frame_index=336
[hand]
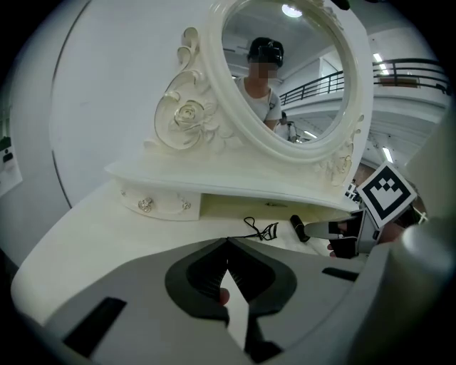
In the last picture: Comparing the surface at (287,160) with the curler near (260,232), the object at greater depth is the surface at (287,160).
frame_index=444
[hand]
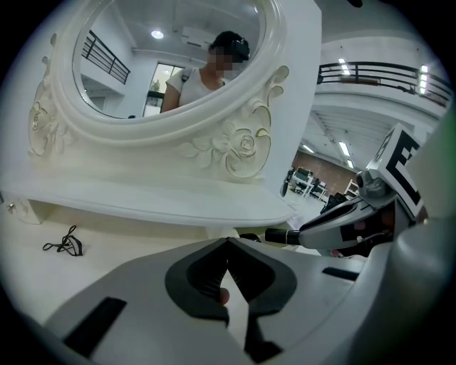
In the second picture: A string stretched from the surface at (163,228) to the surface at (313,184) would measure 4.932 m.
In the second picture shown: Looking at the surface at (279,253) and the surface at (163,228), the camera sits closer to the surface at (279,253).
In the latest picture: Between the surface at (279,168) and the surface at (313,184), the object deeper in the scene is the surface at (313,184).
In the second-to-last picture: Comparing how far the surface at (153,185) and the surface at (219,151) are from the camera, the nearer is the surface at (153,185).
